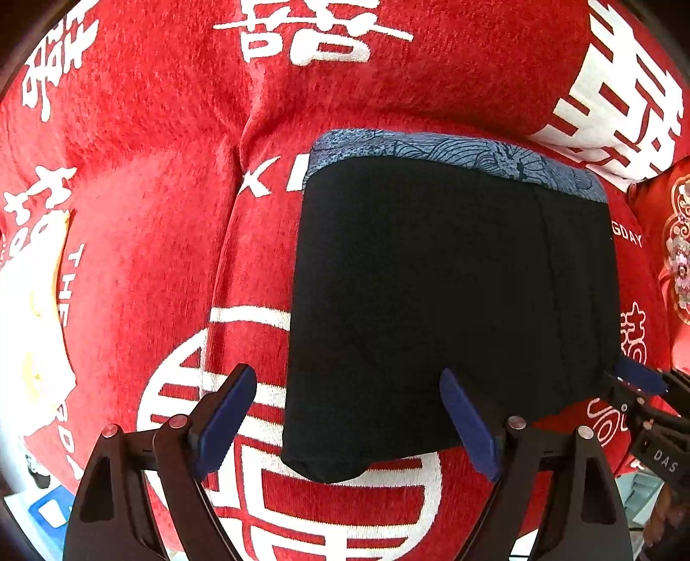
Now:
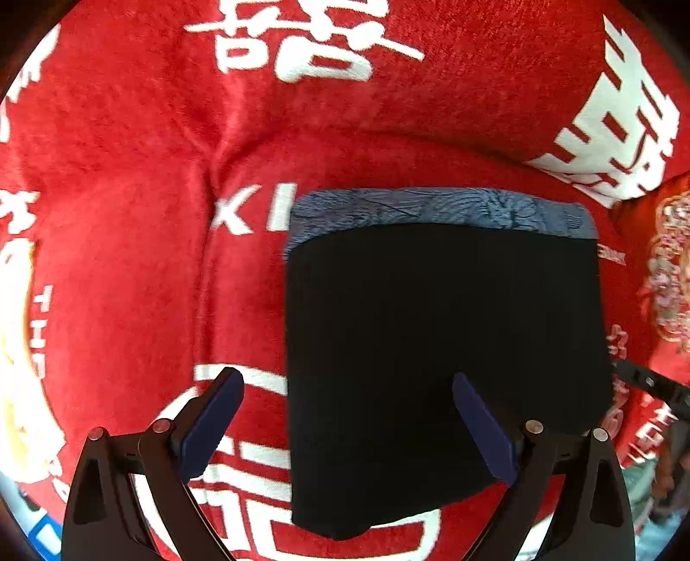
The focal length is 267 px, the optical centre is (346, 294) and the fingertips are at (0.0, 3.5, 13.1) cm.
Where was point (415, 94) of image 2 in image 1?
[410, 71]
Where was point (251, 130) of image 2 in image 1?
[271, 109]
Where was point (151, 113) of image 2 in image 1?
[185, 96]
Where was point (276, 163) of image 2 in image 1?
[295, 139]
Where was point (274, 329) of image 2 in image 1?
[285, 272]
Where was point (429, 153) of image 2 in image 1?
[431, 128]
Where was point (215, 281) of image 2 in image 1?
[236, 236]
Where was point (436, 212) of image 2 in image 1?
[446, 153]
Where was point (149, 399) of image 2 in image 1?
[163, 339]
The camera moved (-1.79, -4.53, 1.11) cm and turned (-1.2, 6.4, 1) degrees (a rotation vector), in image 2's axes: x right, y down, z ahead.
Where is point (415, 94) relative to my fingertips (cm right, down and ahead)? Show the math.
Match in image 1: (410, 71)
Lens distortion: too large to triangulate
Depth by eye ≈ 15.4 cm
Right of the camera ≈ 5.2 cm
Down from the camera ≈ -15.1 cm
From the fingertips = (right, down, depth) − fingertips = (5.2, -15.1, 15.4) − (0.0, 3.5, 13.1) = (5.2, -18.6, 2.3) cm
Would closing now pinch that exact spot? no
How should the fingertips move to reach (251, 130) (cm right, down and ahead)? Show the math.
Match in image 1: (271, 109)
Lens distortion: too large to triangulate
Depth by eye ≈ 18.4 cm
Right of the camera ≈ -8.0 cm
Down from the camera ≈ -13.8 cm
From the fingertips = (right, down, depth) − fingertips = (-8.0, -13.8, 18.4) − (0.0, 3.5, 13.1) = (-8.0, -17.3, 5.3) cm
Would closing now pinch that exact spot? no
